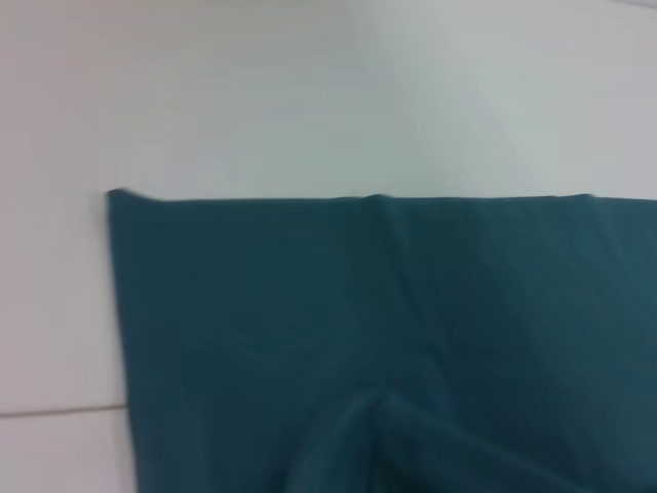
the spot at (357,388) depth (from camera): 33.6 cm
point-to-point distance the spot at (90,429)–the spot at (87,261): 10.3 cm
farther object (the spot at (101,24) | the spot at (90,429)): the spot at (101,24)
estimated 3D distance, the spot at (25,289) to the spot at (535,255): 33.0 cm
